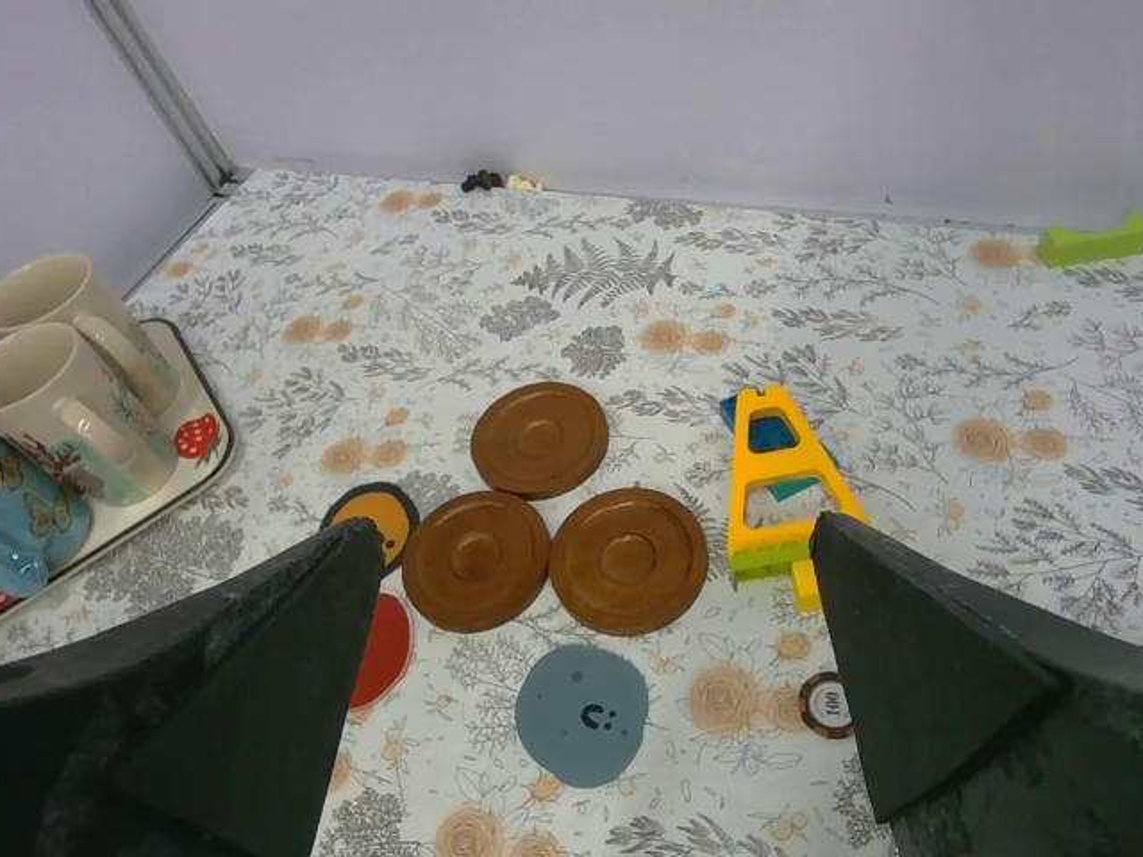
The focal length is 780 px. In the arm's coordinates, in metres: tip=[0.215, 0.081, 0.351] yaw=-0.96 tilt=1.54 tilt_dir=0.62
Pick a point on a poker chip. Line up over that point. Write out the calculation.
Poker chip: pixel (824, 702)
Spot straight below the gripper: below the image
Offset right in the image ≈ 0.068 m
Offset up in the image ≈ 0.079 m
Image right, in the arm's axes = (cos(yaw), sin(yaw)) = (cos(-0.96), sin(-0.96)) = (0.574, -0.819)
Image up, in the arm's axes = (-sin(yaw), cos(yaw)) = (0.819, 0.574)
Move = offset right · image right + offset up · image up = 0.068 · (0.574, -0.819) + 0.079 · (0.819, 0.574) = (0.104, -0.010) m
New position = tip + move = (0.215, 0.081) + (0.104, -0.010) = (0.319, 0.071) m
Distance to move = √(0.104² + (-0.010)²) = 0.104 m
Lined up already (within 0.02 m)? 0.104 ≥ 0.02, so no
